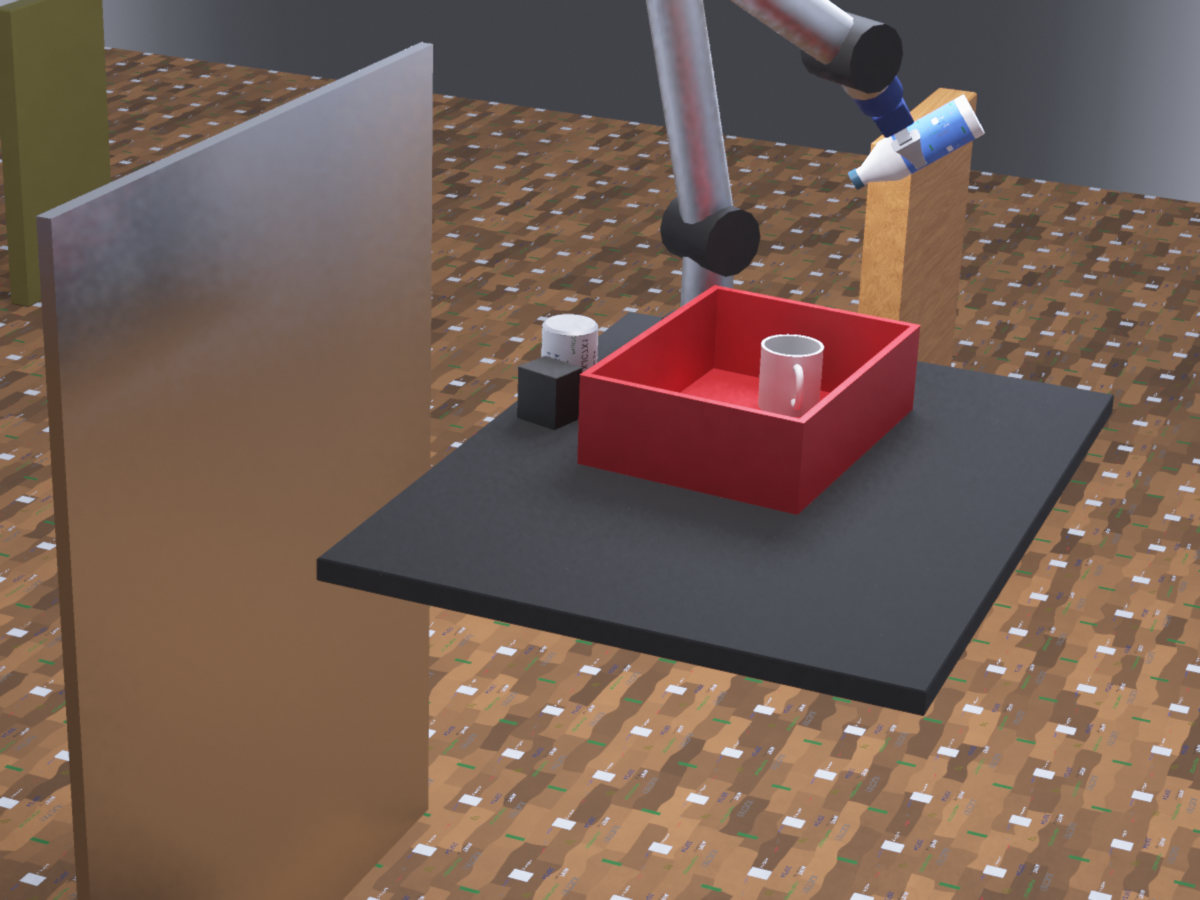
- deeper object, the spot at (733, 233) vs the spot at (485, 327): spot at (485, 327)
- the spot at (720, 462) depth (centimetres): 295
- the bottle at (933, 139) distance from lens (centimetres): 354
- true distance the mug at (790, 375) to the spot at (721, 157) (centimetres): 34
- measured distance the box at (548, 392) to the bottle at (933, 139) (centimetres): 78
